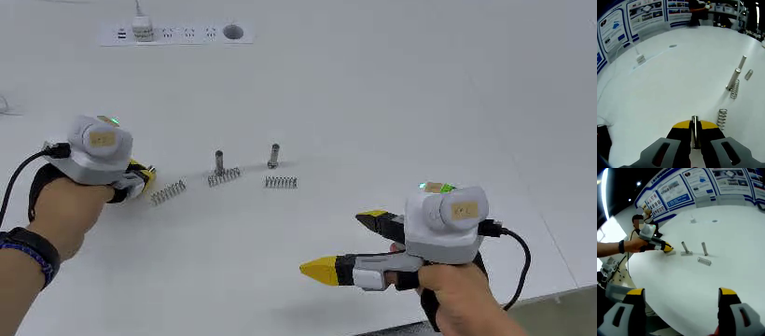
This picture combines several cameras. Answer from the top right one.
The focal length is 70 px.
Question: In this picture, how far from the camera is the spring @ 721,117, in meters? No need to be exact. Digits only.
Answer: 0.11

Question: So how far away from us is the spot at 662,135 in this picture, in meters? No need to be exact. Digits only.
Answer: 0.11

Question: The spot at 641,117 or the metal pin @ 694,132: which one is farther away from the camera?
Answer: spot at 641,117

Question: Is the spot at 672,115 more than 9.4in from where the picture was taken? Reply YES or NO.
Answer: NO

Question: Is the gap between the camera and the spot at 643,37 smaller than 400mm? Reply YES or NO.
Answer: NO

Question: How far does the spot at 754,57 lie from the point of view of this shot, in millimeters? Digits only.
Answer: 224

